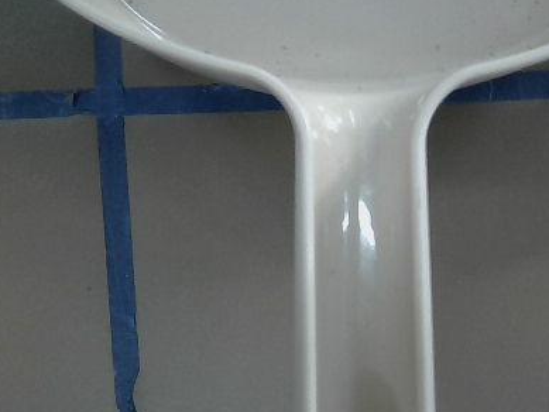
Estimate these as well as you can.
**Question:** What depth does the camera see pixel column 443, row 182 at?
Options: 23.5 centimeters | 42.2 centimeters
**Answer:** 23.5 centimeters

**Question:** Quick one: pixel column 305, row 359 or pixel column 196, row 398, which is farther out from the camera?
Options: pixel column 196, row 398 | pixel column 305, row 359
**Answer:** pixel column 196, row 398

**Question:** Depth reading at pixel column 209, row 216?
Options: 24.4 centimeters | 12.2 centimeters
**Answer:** 24.4 centimeters

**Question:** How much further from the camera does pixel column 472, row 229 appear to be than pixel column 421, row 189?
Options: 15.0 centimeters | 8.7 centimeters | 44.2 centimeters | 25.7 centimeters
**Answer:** 8.7 centimeters

